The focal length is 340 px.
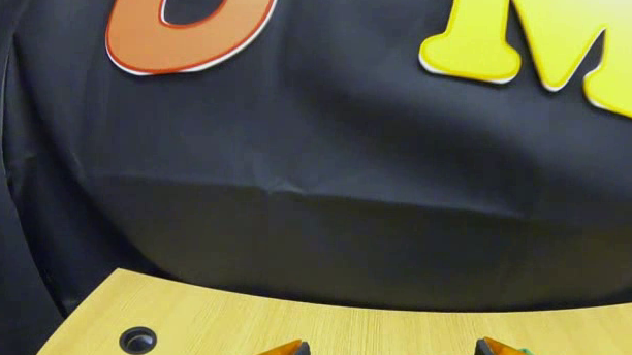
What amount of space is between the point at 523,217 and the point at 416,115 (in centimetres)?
18.2

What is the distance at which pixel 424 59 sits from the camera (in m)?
0.314

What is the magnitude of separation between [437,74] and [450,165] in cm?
11.1

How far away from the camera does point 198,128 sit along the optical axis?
383mm

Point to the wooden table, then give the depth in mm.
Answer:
(380, 340), 348 mm

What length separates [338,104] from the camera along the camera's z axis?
34.3 centimetres

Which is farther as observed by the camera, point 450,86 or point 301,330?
point 301,330

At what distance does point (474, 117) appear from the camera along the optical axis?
308 millimetres

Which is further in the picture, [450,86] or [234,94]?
[234,94]

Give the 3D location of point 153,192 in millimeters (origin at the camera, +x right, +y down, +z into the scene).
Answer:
(-225, 16, 414)

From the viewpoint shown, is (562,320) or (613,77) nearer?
(613,77)

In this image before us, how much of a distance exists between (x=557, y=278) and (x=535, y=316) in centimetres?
7.4

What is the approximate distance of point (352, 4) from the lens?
32.4 centimetres

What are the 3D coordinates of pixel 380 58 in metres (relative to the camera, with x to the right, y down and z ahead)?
(0.061, -0.145, 0.325)

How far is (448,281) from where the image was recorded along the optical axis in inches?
14.77

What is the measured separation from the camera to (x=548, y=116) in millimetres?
286

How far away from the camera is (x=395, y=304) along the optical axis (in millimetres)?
407

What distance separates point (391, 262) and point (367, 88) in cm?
23.2

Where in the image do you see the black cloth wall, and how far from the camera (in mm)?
[401,180], 341 mm
